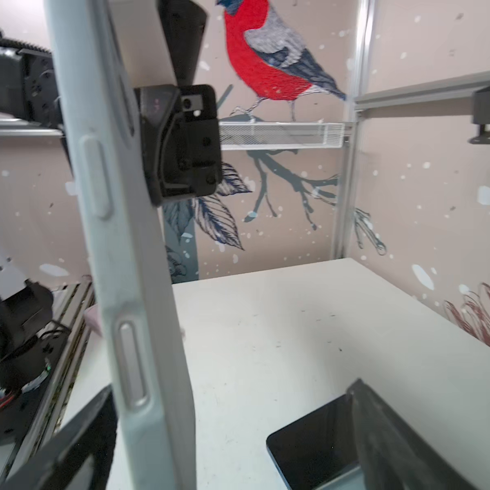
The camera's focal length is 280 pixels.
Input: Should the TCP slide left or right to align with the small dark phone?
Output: right
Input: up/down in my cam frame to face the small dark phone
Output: down
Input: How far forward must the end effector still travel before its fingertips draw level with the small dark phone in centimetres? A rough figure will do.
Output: about 14 cm
